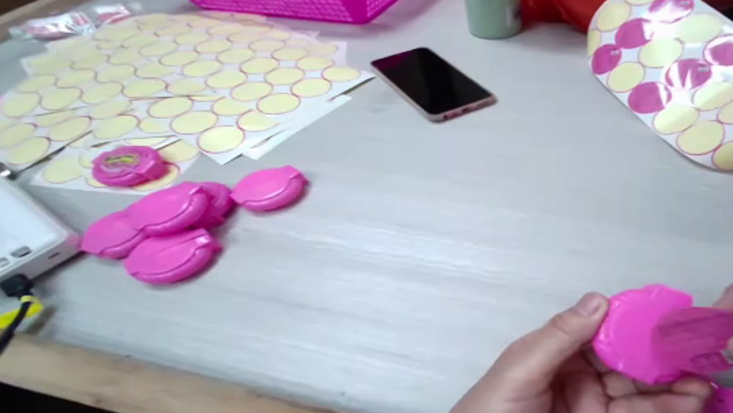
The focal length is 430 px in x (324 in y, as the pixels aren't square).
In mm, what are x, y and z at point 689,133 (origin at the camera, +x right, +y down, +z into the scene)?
(277, -85, 309)

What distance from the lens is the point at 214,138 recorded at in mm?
470

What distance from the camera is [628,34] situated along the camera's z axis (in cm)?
36.7

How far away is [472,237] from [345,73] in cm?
30.7

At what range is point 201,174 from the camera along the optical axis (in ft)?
1.478

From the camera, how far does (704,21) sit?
1.031ft

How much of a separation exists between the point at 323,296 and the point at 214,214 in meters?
0.131

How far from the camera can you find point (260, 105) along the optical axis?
0.486m

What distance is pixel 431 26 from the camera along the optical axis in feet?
1.804

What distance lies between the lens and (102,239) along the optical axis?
0.402 metres

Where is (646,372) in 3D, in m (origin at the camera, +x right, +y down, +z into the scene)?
(0.121, 0.098, 0.166)

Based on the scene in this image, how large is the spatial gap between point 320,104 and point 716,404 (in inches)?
18.06

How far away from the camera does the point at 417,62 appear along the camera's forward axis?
0.489 metres

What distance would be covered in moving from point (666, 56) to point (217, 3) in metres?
0.622

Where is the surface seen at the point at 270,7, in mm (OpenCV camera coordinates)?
(-124, -367, 641)

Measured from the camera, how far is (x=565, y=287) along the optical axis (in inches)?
10.90

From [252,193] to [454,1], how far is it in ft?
1.555

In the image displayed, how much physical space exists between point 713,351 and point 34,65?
30.76 inches
